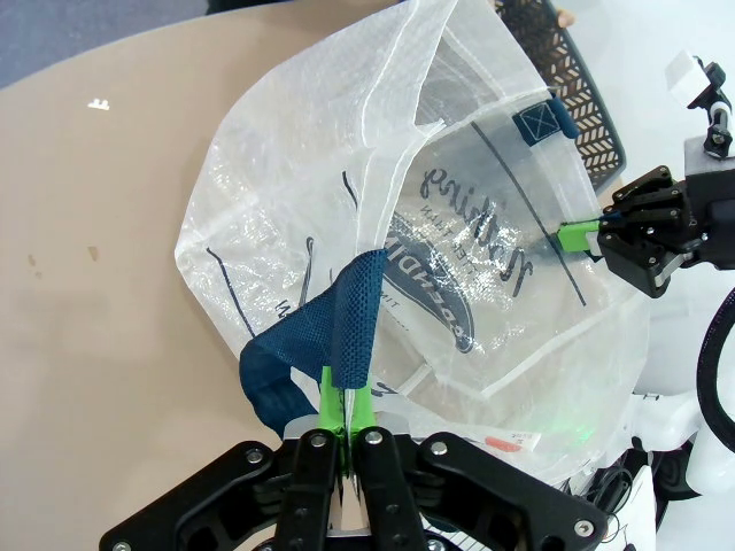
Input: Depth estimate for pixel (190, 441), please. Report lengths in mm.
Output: 337 mm
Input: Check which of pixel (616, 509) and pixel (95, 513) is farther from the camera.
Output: Pixel (616, 509)
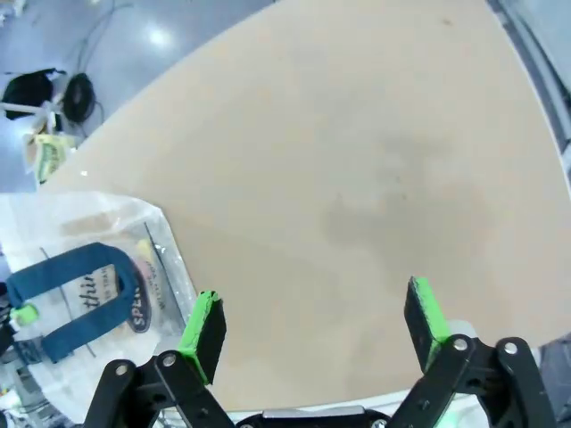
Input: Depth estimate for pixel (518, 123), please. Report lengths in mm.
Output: 306 mm
